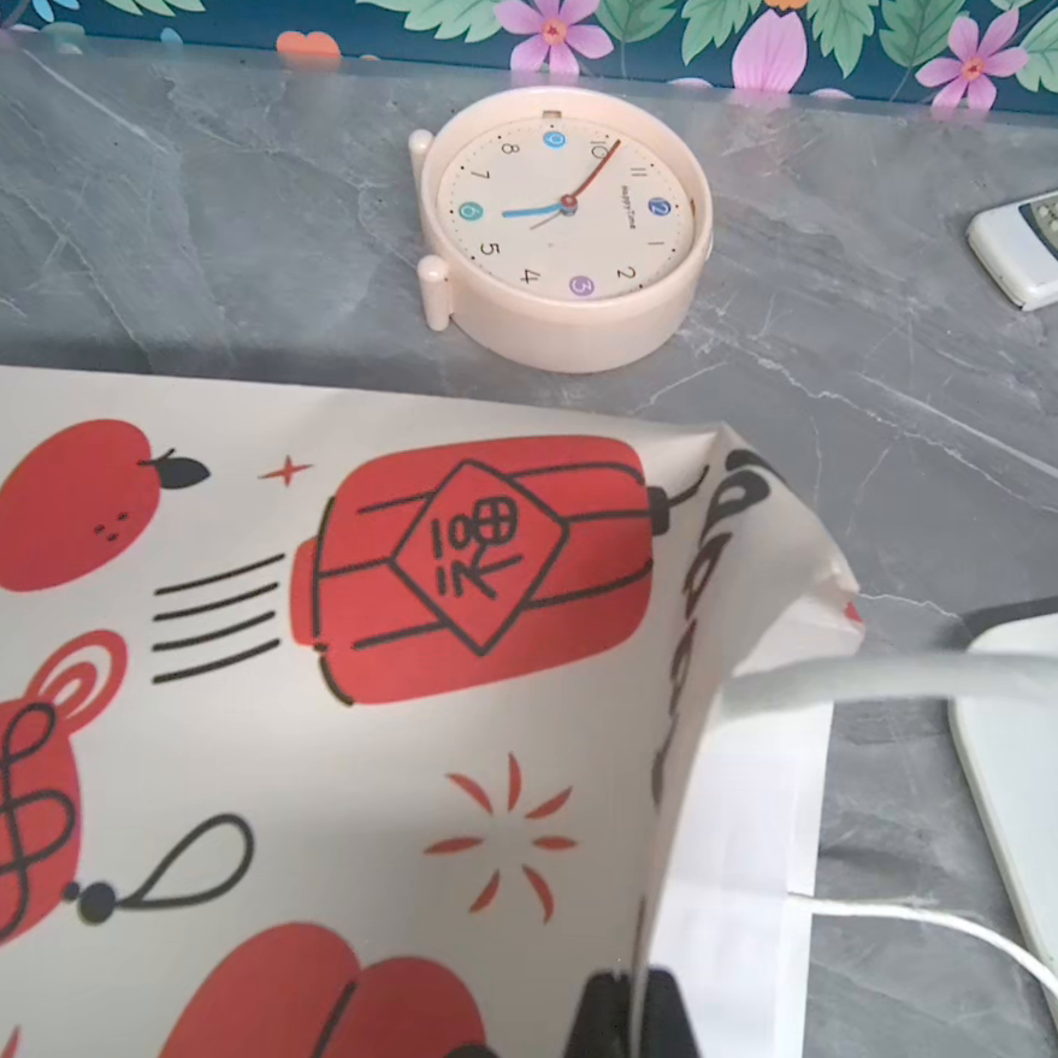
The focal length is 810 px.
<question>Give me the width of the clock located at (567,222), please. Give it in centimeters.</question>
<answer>The breadth of the clock located at (567,222) is about 12.0 cm.</answer>
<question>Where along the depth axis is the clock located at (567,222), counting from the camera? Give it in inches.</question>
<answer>The clock located at (567,222) sits 13.4 in from the camera.</answer>
